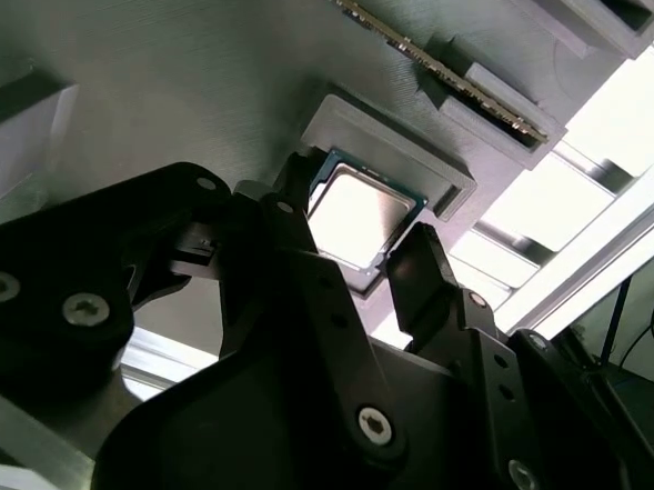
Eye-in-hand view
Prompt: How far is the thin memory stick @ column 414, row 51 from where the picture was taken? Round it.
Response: ~11 cm

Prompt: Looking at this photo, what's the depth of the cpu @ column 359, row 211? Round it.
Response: ~15 cm

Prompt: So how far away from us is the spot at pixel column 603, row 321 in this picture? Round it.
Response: ~118 cm

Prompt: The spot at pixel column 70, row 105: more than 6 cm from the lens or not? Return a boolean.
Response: true

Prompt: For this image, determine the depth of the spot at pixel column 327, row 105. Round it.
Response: ~13 cm

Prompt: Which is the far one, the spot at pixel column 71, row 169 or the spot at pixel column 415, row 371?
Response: the spot at pixel column 71, row 169

